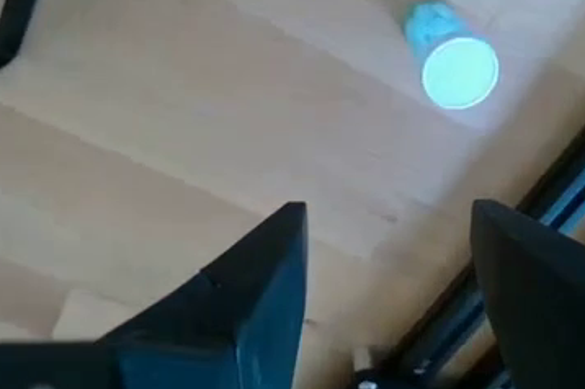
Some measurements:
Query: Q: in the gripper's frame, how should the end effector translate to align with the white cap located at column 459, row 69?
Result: Right 3.0 cm, up 1.6 cm
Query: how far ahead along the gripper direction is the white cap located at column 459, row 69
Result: 7.5 cm
